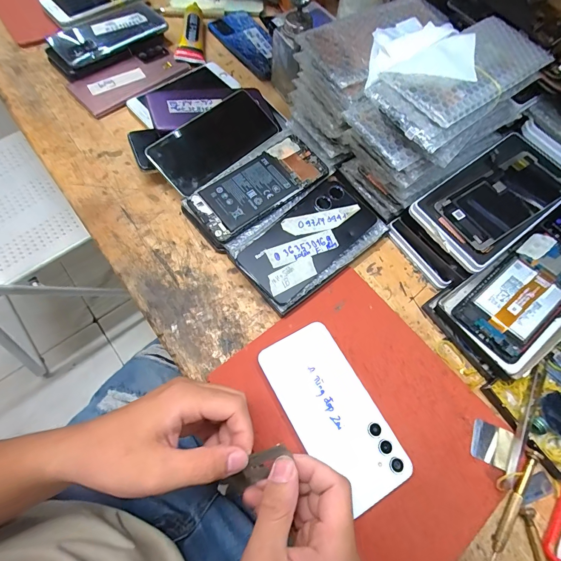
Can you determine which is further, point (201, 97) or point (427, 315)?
point (201, 97)

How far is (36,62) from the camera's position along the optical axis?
478mm

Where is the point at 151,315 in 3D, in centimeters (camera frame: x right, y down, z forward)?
(-13.3, 3.6, 34.8)

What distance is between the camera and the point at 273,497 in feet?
0.733

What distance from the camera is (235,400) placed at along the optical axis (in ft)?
0.834

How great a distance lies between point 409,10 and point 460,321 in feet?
1.136

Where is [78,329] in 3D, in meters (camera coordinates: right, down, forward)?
(-0.600, 0.146, 1.003)

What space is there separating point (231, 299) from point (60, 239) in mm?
509

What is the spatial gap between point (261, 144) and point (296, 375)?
11.26 inches

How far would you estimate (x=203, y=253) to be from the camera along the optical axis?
385mm

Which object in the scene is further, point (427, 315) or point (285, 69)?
point (285, 69)

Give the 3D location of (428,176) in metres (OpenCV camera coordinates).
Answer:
(0.166, -0.116, 0.376)

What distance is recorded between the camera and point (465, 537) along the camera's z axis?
285 mm

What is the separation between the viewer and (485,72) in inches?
12.59

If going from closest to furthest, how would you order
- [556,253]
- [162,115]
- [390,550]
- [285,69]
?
[390,550]
[556,253]
[162,115]
[285,69]

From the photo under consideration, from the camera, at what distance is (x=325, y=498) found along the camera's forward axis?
0.224 m

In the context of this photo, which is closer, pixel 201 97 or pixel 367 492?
pixel 367 492

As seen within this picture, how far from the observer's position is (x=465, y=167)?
38.7cm

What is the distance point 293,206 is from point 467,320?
0.222 m

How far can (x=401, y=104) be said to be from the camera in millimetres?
312

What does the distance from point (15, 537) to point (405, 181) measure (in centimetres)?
49.9

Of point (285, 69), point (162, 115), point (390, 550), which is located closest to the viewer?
point (390, 550)

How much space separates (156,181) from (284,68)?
238 mm
